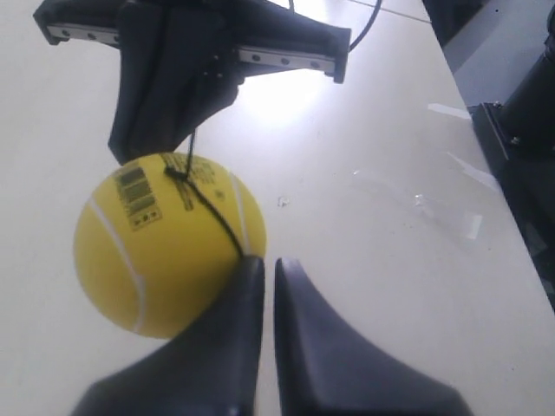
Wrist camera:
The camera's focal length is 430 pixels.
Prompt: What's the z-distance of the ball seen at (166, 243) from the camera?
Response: 12.0 cm.

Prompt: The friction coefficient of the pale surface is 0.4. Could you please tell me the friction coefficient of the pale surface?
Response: 0.4

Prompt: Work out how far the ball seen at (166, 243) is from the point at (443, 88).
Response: 55.6 cm.

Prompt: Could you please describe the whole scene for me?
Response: A yellow ball with white lines and a printed label lies on a pale, shiny surface, with a dark cord or strap across it. A black mechanical part with metal strips is just above it, and dark gripper fingers reach in from the bottom edge. More dark equipment is visible on the right, and clear tape seems to be stuck to the surface.

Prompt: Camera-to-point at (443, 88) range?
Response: 58.7 cm.

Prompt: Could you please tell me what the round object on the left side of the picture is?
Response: A yellow ball

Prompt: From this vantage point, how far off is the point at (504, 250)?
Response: 38.7 cm.

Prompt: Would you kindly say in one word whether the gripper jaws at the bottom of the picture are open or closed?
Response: Closed

